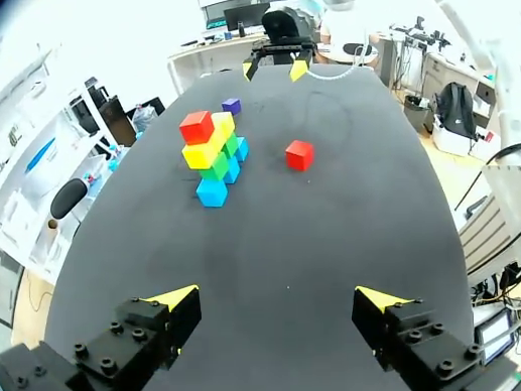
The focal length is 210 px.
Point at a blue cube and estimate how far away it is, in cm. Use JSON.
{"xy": [211, 191], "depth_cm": 27.0}
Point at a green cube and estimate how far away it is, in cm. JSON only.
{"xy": [220, 167], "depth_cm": 27.1}
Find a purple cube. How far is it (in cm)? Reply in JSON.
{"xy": [231, 106], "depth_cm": 43.0}
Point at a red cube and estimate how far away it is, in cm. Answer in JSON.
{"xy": [300, 152], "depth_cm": 29.7}
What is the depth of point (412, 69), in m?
1.64
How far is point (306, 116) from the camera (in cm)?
41.2
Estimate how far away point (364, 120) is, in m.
0.39
